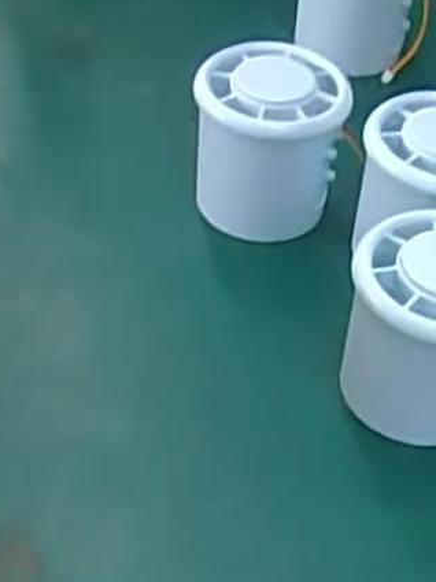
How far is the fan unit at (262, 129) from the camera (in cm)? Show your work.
Opposite edges: (271, 40), (271, 243)
Physical size ~ 8.0 cm
Apparent size = 243 - 40 = 203 px
Focal length ~ 1080 px
Distance from the camera = focal length * physical size / apparent size = 1080 * 8.0 / 203 = 42.6 cm
